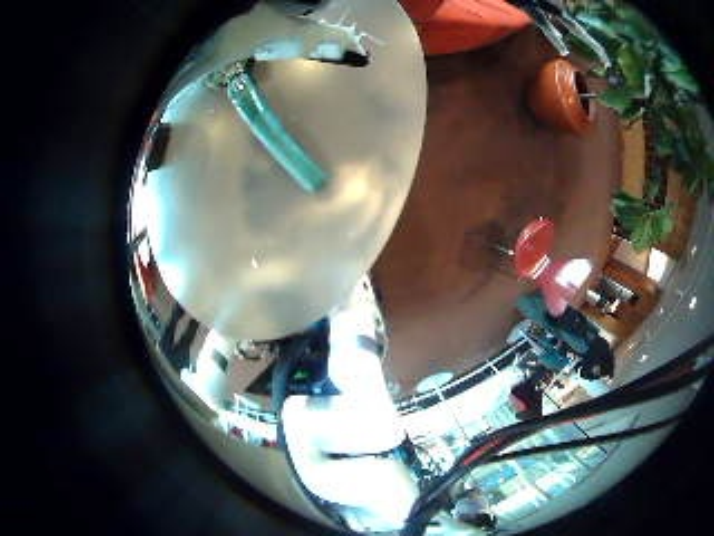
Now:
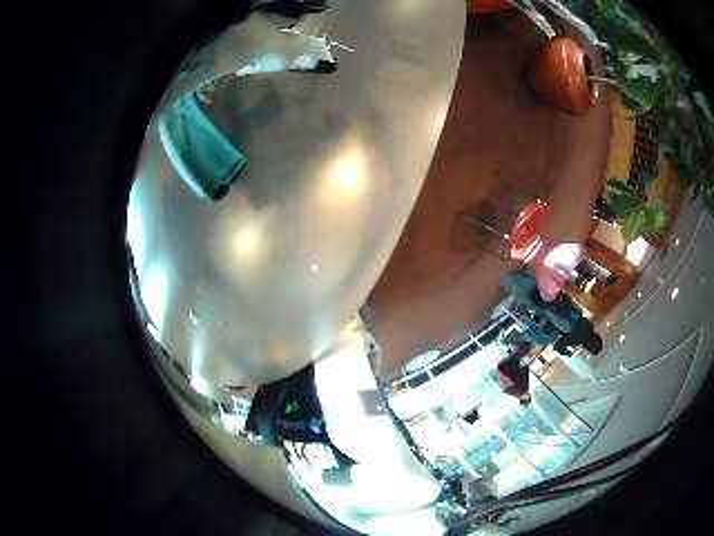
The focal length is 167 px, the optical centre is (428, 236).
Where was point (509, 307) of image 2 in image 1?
[526, 330]
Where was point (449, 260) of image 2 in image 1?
[461, 277]
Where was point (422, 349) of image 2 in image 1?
[435, 370]
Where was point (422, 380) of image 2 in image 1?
[433, 403]
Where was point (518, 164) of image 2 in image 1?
[525, 185]
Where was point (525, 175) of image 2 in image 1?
[533, 195]
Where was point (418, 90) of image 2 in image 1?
[403, 148]
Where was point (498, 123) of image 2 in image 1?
[502, 150]
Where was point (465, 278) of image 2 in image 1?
[478, 296]
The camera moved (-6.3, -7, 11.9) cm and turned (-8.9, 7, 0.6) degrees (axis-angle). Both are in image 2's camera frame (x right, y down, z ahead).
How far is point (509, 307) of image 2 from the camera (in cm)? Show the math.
Match in image 1: (526, 330)
Lens distortion: too large to triangulate
Depth ≈ 292.3 cm
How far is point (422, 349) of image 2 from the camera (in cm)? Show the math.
Match in image 1: (435, 370)
Lens distortion: too large to triangulate
Depth ≈ 214.2 cm
